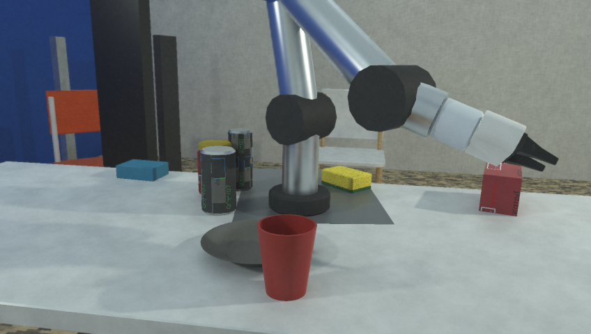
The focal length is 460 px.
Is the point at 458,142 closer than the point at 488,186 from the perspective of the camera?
Yes

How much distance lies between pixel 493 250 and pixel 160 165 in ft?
2.466

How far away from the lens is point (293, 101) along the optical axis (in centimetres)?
81.3

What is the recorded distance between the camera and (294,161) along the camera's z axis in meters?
0.858

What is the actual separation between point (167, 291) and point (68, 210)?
15.67 inches

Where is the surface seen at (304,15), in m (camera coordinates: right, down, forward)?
(0.014, -0.251, 0.755)

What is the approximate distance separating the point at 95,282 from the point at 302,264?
279 millimetres

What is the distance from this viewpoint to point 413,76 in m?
0.642

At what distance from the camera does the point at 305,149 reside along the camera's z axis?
852 millimetres

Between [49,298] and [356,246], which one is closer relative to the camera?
[49,298]

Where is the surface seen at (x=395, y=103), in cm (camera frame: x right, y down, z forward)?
(13.6, -8.7, 62.0)

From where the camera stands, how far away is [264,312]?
1.771 feet

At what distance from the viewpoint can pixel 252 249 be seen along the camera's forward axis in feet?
2.307

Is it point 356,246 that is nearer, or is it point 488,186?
point 356,246

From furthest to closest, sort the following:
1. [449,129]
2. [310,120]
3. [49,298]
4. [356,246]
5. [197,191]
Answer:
[197,191]
[310,120]
[356,246]
[449,129]
[49,298]

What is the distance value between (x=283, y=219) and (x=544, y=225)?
0.536 meters

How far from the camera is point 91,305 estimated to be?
0.547 metres

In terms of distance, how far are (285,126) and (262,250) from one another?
1.075ft

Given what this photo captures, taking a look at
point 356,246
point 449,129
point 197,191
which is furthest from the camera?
point 197,191

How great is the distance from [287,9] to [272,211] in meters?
0.374

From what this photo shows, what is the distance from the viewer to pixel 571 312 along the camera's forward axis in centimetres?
55.3

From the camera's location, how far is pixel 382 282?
0.619 m

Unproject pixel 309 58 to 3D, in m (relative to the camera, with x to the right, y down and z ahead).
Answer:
(0.026, -0.202, 0.843)
